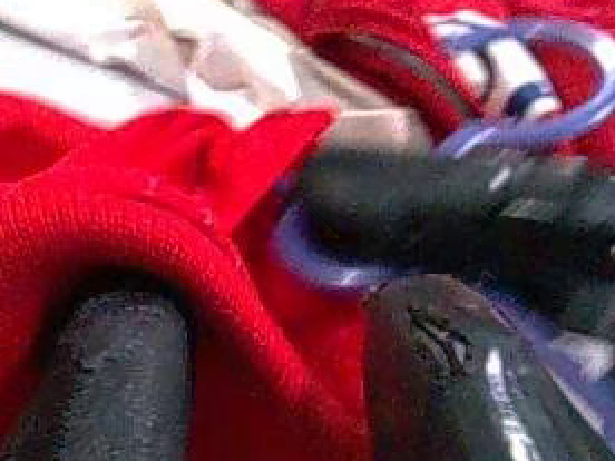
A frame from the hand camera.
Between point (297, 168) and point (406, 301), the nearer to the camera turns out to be point (406, 301).
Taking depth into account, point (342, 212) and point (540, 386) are 125 mm apart.
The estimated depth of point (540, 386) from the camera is 74 mm.
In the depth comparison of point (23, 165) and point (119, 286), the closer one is point (119, 286).
